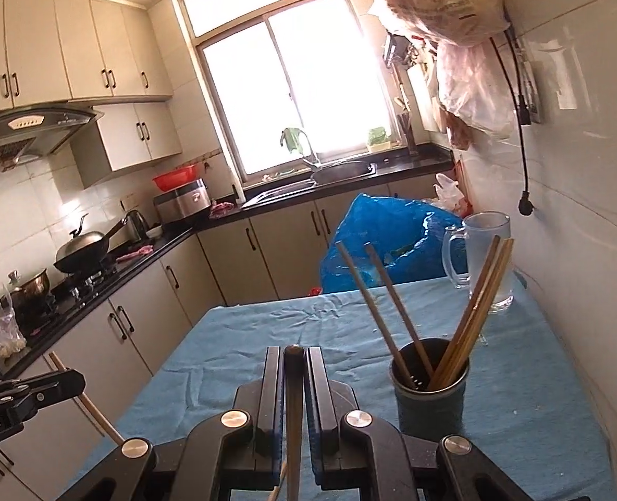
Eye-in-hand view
### How far from the camera would you say the spot at pixel x=208, y=440 is?
A: 0.02 m B: 0.03 m C: 0.06 m D: 0.04 m
C

### What's the distance from my viewpoint to the spot at pixel x=369, y=27?
A: 1.65 m B: 3.37 m C: 0.40 m D: 0.81 m
A

### What depth would a depth sensor at the camera report for the spot at pixel x=142, y=91?
A: 1.69 m B: 0.97 m
A

### depth from camera for the spot at pixel x=419, y=135
A: 1.77 m B: 2.53 m
A

### Which is more close to camera, the spot at pixel x=398, y=320 or the spot at pixel x=336, y=61?
A: the spot at pixel x=336, y=61 B: the spot at pixel x=398, y=320
B

### Depth to the spot at pixel x=337, y=124, please.
A: 2.01 m B: 2.88 m
A

### how far is the spot at pixel x=208, y=440 from the spot at pixel x=369, y=27 in real life
A: 3.11 m B: 2.21 m C: 1.57 m D: 4.38 m
B

